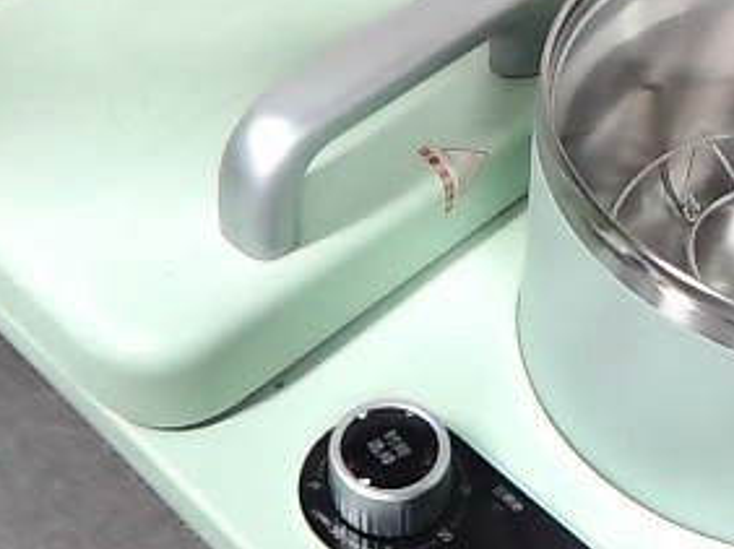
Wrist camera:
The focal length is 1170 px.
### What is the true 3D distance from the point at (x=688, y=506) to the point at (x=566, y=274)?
The estimated distance from the point at (x=566, y=274) to the point at (x=688, y=506) is 7.2 cm.

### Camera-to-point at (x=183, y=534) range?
Seen from the camera, the point at (x=183, y=534) lies at a depth of 38.3 cm.

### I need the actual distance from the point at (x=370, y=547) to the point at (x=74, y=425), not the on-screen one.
The actual distance between the point at (x=370, y=547) and the point at (x=74, y=425) is close to 14.5 cm.

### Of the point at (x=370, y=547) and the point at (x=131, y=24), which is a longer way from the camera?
From the camera's viewpoint, the farther of the point at (x=370, y=547) and the point at (x=131, y=24) is the point at (x=131, y=24).

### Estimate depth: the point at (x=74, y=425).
In this image, the depth of the point at (x=74, y=425) is roughly 41.3 cm.

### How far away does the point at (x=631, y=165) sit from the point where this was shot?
The range from the camera to the point at (x=631, y=165) is 35.7 cm.

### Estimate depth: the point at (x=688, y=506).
Seen from the camera, the point at (x=688, y=506) lies at a depth of 30.8 cm.

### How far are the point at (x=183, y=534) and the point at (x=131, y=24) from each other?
The actual distance between the point at (x=183, y=534) and the point at (x=131, y=24) is close to 17.5 cm.

